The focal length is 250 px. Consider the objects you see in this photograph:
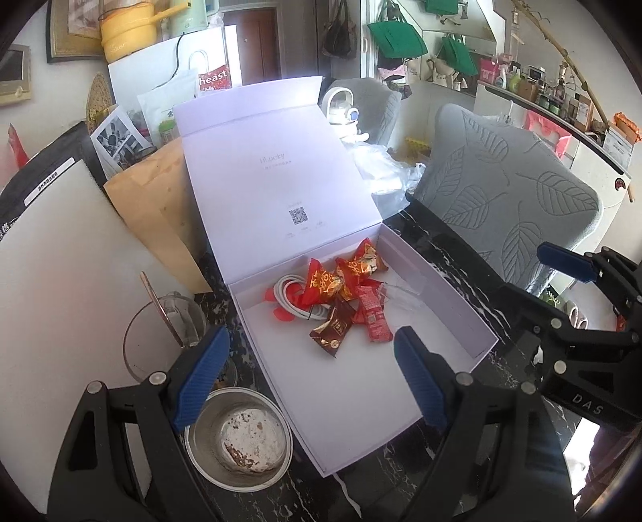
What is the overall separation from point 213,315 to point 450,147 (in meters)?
0.583

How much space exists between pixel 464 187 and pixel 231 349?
54.9 centimetres

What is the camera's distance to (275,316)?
0.890 feet

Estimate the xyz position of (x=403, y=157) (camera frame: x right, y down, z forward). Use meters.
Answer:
(0.866, -0.968, 2.111)

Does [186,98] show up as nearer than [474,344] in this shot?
No

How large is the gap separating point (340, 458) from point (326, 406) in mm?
60

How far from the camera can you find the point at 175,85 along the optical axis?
428mm

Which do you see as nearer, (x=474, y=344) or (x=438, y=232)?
(x=474, y=344)

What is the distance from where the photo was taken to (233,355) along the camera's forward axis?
26.6 centimetres

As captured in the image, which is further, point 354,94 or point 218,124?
point 354,94

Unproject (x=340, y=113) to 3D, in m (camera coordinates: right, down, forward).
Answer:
(0.060, -0.307, 0.458)

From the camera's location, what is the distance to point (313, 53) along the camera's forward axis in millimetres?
2262

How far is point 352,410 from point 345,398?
0.052ft

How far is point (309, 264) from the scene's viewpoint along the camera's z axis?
28.4cm

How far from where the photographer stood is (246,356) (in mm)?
265

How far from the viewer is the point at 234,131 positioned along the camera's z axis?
30.3 centimetres

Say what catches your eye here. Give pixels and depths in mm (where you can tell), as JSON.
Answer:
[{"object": "raised lid", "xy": [277, 169], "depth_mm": 306}, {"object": "metal bowl", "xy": [239, 438], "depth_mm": 196}, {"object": "red sachet", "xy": [372, 317], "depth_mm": 275}, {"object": "white gift box", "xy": [438, 277], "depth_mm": 265}, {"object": "brown candy", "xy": [335, 331], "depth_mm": 262}, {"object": "coiled white cable", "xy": [286, 292]}]

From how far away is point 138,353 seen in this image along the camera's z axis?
16.5cm
